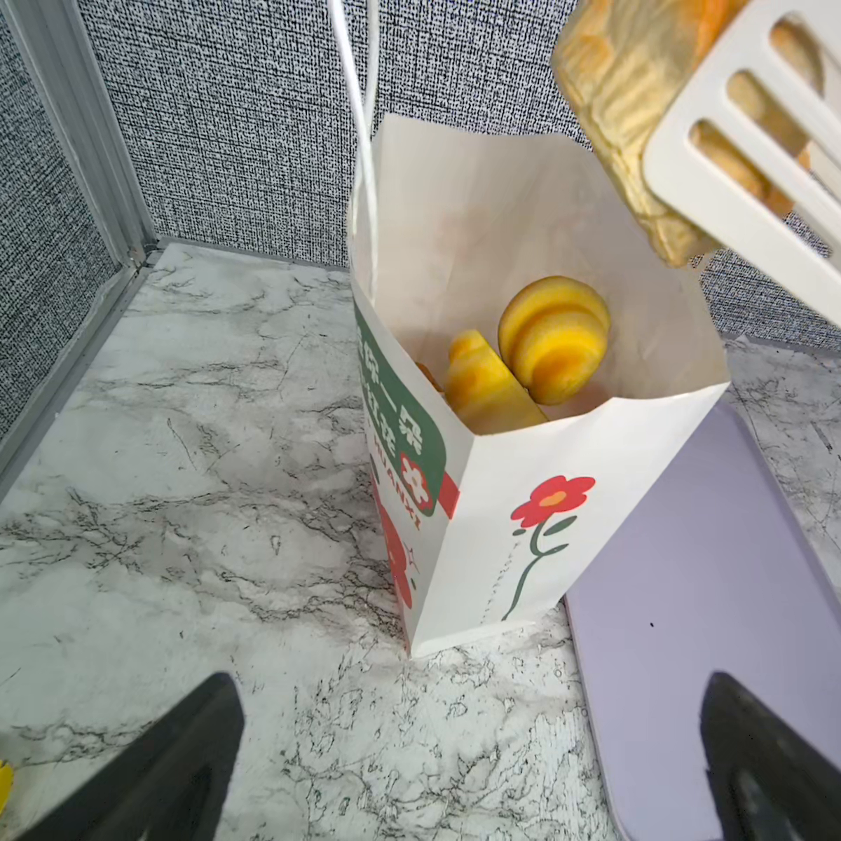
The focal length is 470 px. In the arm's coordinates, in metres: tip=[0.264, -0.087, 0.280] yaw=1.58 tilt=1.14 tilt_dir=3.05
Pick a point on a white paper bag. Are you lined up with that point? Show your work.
White paper bag: at (537, 524)
Where the gripper would land, going straight down: (377, 779)
Error right in the image ≈ 0.053 m
Error up in the image ≈ 0.081 m
Image right, in the arm's axes = (cos(yaw), sin(yaw)) = (cos(1.58), sin(1.58)) = (-0.009, 1.000)
Image up, in the arm's axes = (-sin(yaw), cos(yaw)) = (-1.000, -0.009)
Move = error right × image right + error up × image up = 0.053 × (-0.009, 1.000) + 0.081 × (-1.000, -0.009) = (-0.081, 0.052) m
Goal = tip + move = (0.264, -0.087) + (-0.081, 0.052) = (0.183, -0.035) m
Length of the move = √((-0.081)² + 0.052²) = 0.096 m
Lined up (within 0.02 m)? 0.096 ≥ 0.02, so no
